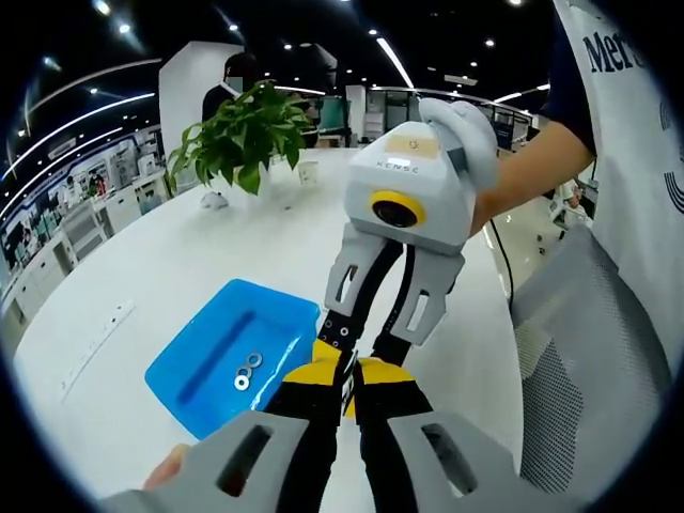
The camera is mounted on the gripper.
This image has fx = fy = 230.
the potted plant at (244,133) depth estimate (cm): 37.2
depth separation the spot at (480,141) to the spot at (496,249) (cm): 175.3
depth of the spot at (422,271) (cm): 13.8
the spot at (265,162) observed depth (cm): 48.3
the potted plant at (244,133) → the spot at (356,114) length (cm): 639.6
